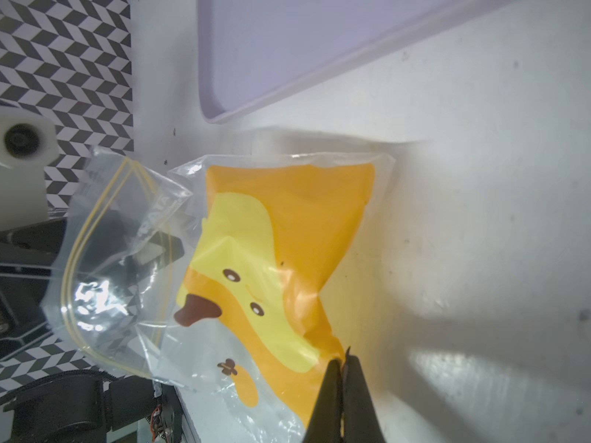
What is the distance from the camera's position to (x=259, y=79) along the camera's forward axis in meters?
0.153

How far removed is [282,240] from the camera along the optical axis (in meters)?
0.090

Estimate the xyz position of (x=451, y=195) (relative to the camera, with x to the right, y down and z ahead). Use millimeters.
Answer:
(49, -8, 73)

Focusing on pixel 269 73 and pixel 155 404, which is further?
pixel 155 404

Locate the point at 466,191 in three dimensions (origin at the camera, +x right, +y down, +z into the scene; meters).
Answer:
(0.051, -0.008, 0.069)

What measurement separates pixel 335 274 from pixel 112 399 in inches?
17.43

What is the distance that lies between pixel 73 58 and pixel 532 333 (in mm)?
764

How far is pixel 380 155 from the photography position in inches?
3.59

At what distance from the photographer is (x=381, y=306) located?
99 mm

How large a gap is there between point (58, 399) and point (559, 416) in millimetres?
498

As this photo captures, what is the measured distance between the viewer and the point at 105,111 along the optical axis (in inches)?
22.65

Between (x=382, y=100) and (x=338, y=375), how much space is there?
0.300ft

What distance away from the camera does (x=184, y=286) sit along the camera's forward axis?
122mm

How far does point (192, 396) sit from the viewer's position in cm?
29.6

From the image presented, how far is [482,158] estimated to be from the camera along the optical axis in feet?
0.216

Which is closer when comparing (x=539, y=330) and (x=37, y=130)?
(x=539, y=330)

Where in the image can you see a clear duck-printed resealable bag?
[284,230]

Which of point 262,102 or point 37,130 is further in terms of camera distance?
point 37,130
